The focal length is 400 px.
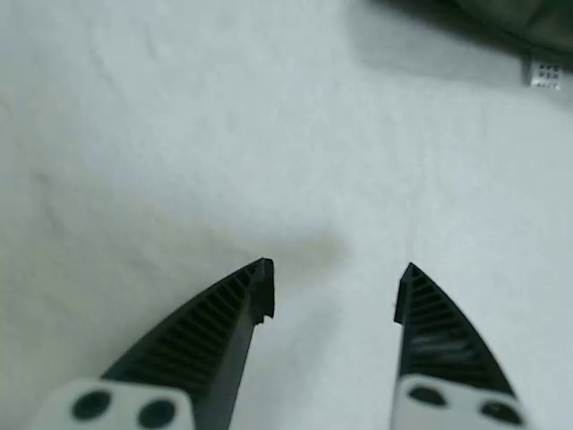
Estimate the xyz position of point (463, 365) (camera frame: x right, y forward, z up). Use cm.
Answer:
(3.5, 8.5, -3.1)

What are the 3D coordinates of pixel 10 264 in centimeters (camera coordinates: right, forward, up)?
(-9.2, 13.0, -1.6)

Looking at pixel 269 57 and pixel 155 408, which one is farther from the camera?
pixel 269 57

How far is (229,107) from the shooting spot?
149 mm

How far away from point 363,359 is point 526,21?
0.139 m

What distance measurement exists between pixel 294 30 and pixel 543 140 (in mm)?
114

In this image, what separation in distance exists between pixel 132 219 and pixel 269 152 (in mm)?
54

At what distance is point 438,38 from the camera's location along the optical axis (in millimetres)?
169

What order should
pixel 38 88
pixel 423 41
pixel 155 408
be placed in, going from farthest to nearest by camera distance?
pixel 423 41 → pixel 38 88 → pixel 155 408

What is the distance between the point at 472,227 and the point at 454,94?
5.5 cm

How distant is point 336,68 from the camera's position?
0.521 ft

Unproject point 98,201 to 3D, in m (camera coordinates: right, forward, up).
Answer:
(-0.067, 0.137, 0.005)

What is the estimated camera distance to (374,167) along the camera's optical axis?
6.17 inches

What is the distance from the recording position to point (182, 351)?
9.1 centimetres

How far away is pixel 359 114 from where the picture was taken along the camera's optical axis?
15.8 centimetres

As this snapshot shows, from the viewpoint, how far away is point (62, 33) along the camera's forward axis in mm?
141

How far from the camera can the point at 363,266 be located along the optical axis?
151 mm

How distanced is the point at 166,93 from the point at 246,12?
45 mm

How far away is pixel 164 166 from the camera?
5.59 inches

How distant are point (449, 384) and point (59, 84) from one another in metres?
0.148

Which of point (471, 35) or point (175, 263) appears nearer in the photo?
point (175, 263)

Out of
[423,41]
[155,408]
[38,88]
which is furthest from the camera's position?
[423,41]

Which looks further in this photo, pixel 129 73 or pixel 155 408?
pixel 129 73
